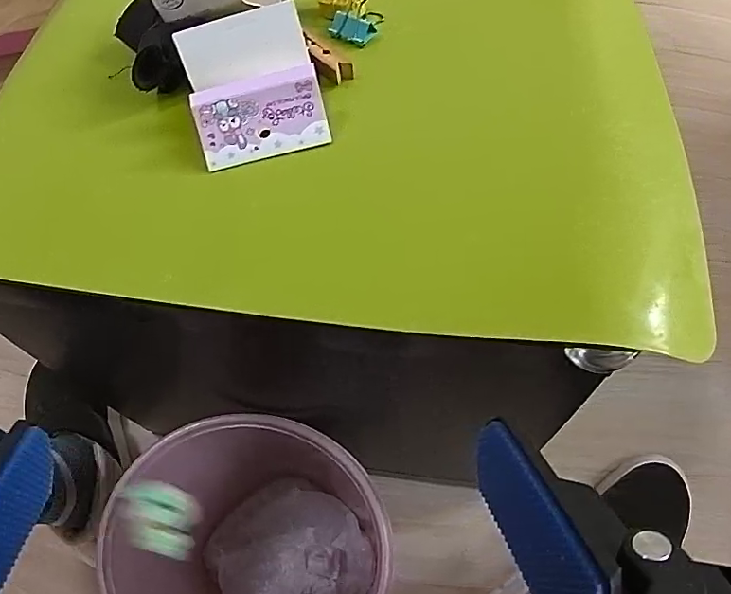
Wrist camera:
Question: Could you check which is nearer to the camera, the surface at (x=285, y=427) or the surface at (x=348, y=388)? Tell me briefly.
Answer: Closer: the surface at (x=348, y=388)

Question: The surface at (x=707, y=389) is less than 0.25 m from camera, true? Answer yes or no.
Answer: no

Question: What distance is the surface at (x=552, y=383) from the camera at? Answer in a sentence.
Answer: It's about 0.259 m away.

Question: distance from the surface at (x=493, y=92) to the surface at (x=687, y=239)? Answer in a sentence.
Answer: It's about 0.123 m.

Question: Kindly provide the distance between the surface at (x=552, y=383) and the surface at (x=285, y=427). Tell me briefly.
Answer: 0.201 m

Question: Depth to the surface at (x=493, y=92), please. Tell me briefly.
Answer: 0.286 m, roughly.

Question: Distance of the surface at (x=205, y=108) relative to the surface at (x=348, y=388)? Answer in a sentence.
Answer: I'd say 0.165 m.

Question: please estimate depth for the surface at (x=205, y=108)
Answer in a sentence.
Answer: It's about 0.264 m away.

